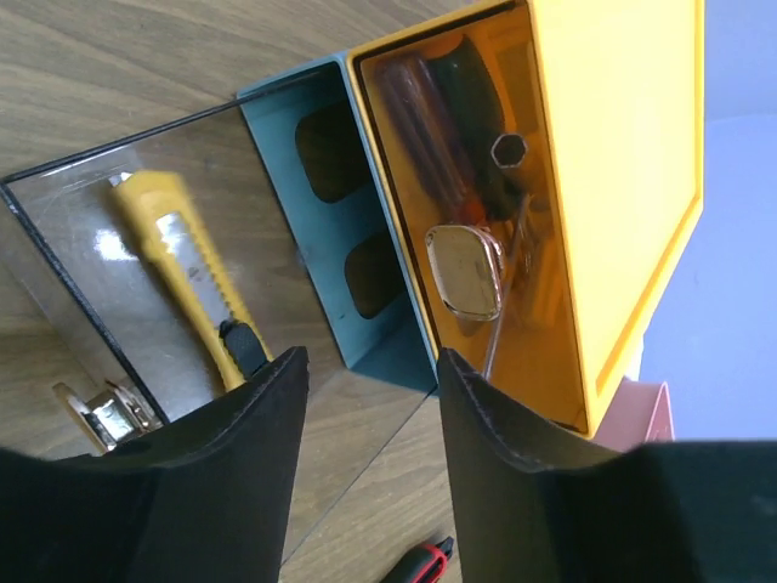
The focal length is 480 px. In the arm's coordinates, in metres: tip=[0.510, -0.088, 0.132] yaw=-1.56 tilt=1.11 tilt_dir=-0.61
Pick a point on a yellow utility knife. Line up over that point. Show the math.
Yellow utility knife: pixel (188, 270)
Going straight down, the gripper lands at: (222, 332)
Gap right in the picture ≈ -0.015 m
Gap up in the picture ≈ 0.027 m
Picture right, in the arm's axes = (cos(yaw), sin(yaw)) = (cos(-1.56), sin(-1.56)) = (0.011, -1.000)
Picture up, in the arm's axes = (-sin(yaw), cos(yaw)) = (1.000, 0.011)
Move = gap right × picture right + gap up × picture up = -0.015 × (0.011, -1.000) + 0.027 × (1.000, 0.011) = (0.027, 0.015) m
Target = tip + move = (0.510, -0.088) + (0.027, 0.015) = (0.537, -0.073) m
Distance to move = √(0.027² + 0.015²) = 0.031 m
Lined up already (within 0.02 m)? 0.031 ≥ 0.02, so no
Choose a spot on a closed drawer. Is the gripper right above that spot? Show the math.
Closed drawer: pixel (466, 231)
Going straight down, the gripper lands at: (222, 332)
Gap right in the picture ≈ 0.030 m
Gap up in the picture ≈ 0.041 m
Picture right, in the arm's axes = (cos(yaw), sin(yaw)) = (cos(-1.56), sin(-1.56)) = (0.011, -1.000)
Picture up, in the arm's axes = (-sin(yaw), cos(yaw)) = (1.000, 0.011)
Move = gap right × picture right + gap up × picture up = 0.030 × (0.011, -1.000) + 0.041 × (1.000, 0.011) = (0.041, -0.030) m
Target = tip + move = (0.510, -0.088) + (0.041, -0.030) = (0.551, -0.118) m
Distance to move = √(0.041² + (-0.030)²) = 0.051 m
Lined up (within 0.02 m)? 0.051 ≥ 0.02, so no
